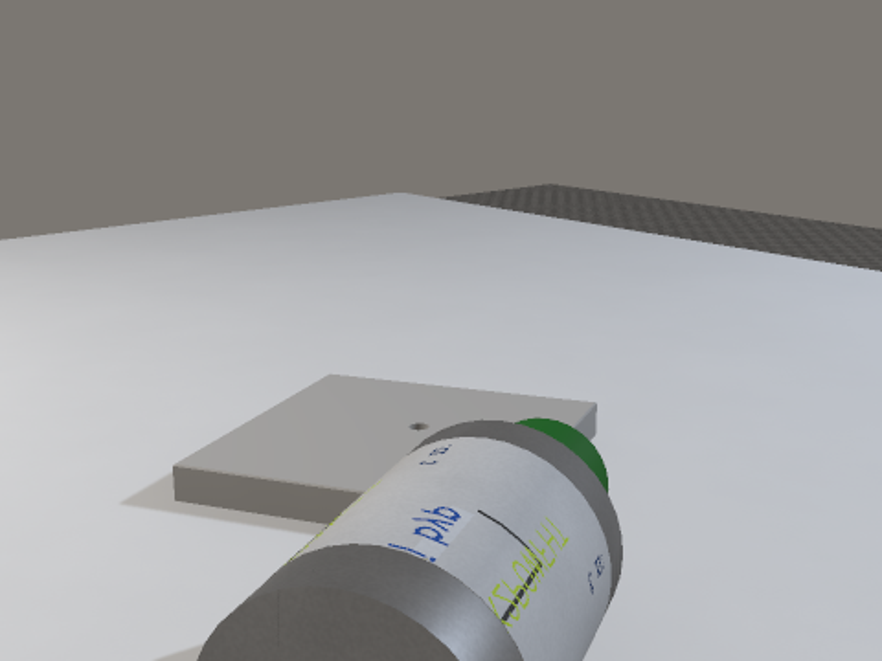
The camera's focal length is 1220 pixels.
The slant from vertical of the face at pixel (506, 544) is 54 degrees.
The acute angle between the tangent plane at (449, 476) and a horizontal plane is 1 degree.
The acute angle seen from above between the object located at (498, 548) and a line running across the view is 70 degrees.
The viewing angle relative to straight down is 76 degrees.
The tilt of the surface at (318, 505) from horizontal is 90 degrees.
